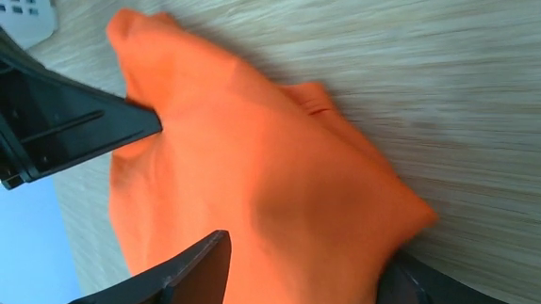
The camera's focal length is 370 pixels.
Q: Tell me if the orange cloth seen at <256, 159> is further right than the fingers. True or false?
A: false
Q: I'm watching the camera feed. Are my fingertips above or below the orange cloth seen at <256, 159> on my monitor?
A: below
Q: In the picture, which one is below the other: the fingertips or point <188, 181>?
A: the fingertips
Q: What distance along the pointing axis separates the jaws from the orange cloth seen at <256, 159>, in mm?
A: about 29 mm
